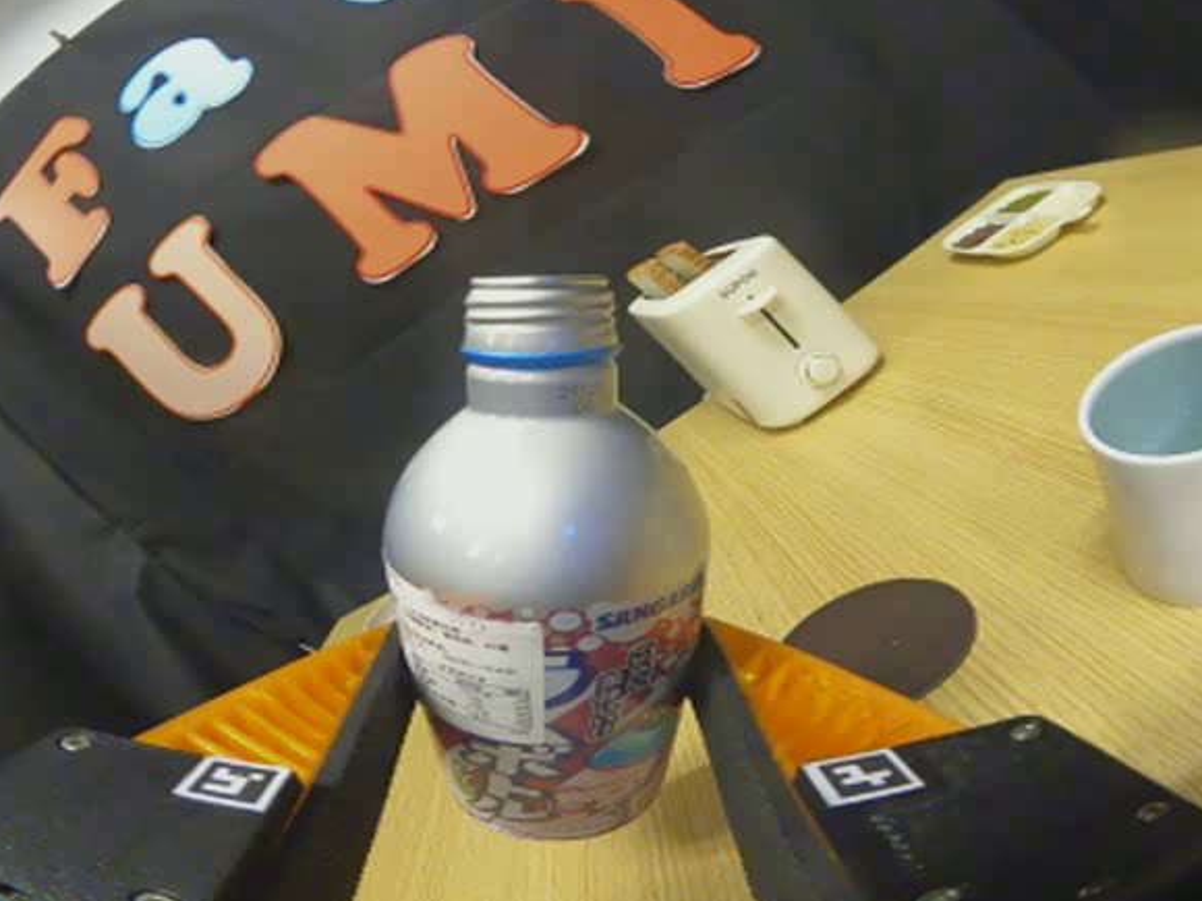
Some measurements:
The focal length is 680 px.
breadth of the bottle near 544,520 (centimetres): 5.7
